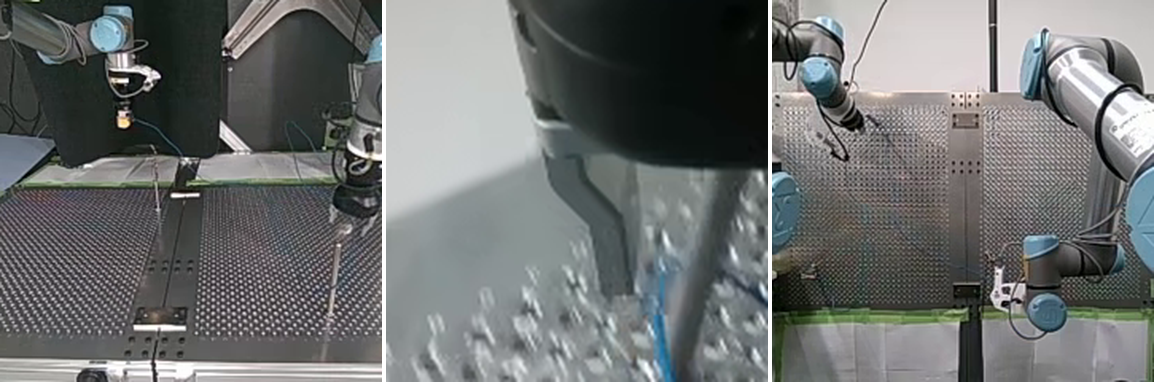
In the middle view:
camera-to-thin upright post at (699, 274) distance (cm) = 24.4
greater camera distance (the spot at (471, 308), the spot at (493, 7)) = spot at (493, 7)
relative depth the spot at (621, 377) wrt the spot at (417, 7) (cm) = -10.6
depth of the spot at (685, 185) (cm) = 36.2
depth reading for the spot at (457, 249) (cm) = 34.2
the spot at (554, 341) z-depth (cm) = 32.1
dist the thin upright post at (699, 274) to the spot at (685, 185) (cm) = 12.2
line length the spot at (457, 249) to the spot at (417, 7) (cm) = 13.5
